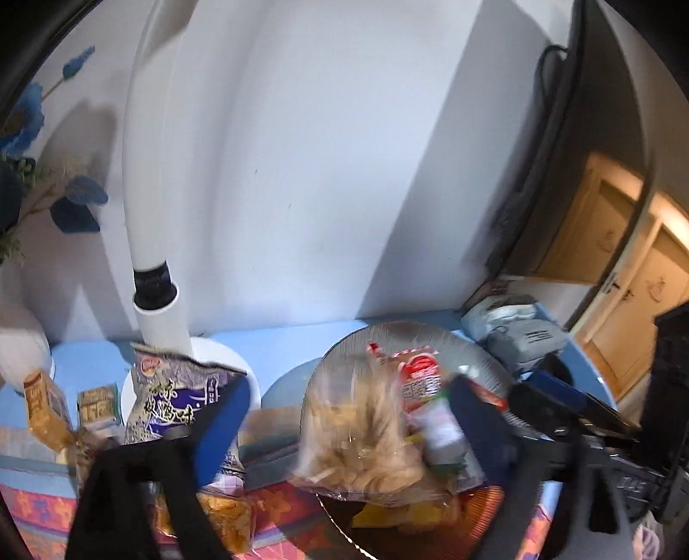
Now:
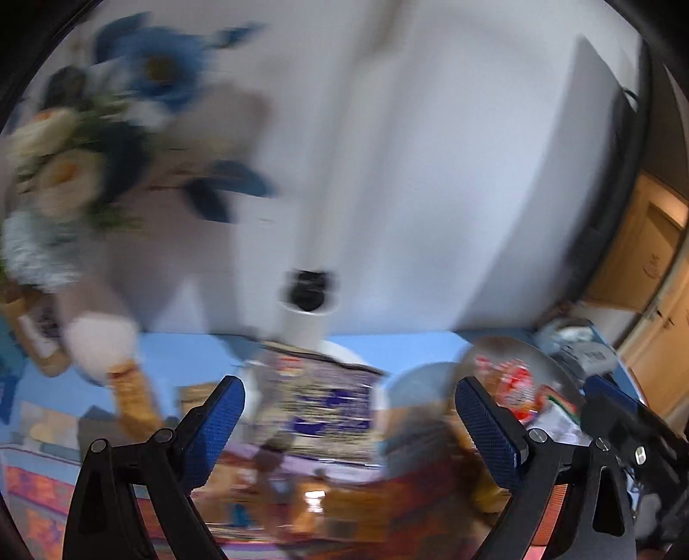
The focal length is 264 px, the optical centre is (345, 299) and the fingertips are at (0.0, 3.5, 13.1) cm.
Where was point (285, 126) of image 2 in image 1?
[121, 134]
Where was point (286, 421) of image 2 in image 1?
[146, 422]
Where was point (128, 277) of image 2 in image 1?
[35, 294]
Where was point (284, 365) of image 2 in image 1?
[147, 366]
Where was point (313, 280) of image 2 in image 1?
[147, 279]
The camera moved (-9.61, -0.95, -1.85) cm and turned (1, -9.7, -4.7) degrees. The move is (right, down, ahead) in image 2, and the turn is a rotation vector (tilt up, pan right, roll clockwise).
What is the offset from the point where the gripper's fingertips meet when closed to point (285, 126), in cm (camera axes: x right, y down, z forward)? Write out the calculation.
Same point in image 1: (121, 134)
Lens distortion: too large to triangulate
Depth ≈ 16.7 cm
Right of the camera ≈ -4.6 cm
Down from the camera ≈ -13.3 cm
From the fingertips = (right, down, depth) - fingertips = (-4.6, -13.3, 16.7) - (0.0, 3.5, 13.1) = (-4.6, -16.8, 3.6) cm
Is that point where the fingertips would close? no
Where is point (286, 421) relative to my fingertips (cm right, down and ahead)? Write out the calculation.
Same point in image 1: (146, 422)
Lens distortion: too large to triangulate
Depth ≈ 20.3 cm
Right of the camera ≈ -5.0 cm
Down from the camera ≈ 10.4 cm
From the fingertips = (right, down, depth) - fingertips = (-5.0, 10.4, 20.3) - (0.0, 3.5, 13.1) = (-5.0, 6.9, 7.2) cm
Is that point where the fingertips would close? no
